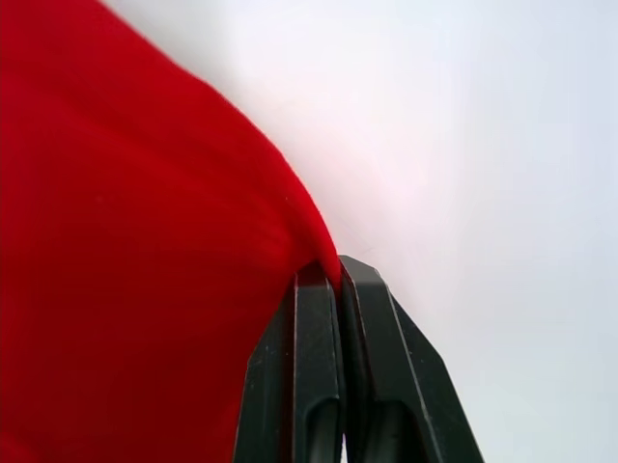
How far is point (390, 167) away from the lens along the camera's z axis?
4.28 inches

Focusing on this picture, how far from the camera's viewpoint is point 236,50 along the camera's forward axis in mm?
102

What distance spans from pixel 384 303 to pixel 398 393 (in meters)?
0.016

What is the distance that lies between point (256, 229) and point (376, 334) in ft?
0.153

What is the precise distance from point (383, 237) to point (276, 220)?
0.106 ft

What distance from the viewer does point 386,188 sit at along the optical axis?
0.357ft

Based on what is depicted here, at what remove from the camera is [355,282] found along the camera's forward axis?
71 millimetres

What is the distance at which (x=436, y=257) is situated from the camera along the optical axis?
11.1 cm

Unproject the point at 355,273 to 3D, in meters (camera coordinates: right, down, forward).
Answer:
(0.009, 0.009, 0.074)

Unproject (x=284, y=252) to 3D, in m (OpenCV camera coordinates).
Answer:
(-0.007, 0.006, 0.097)

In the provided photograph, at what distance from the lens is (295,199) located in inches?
3.77

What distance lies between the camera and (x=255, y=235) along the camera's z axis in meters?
0.098

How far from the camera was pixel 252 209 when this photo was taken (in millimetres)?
98

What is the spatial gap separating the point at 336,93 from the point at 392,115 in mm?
17

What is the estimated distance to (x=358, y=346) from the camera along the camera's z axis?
0.063m

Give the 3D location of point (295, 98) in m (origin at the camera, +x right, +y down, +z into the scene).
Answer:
(-0.004, -0.035, 0.103)

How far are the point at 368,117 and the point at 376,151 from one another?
0.39 inches

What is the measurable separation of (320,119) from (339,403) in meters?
0.074
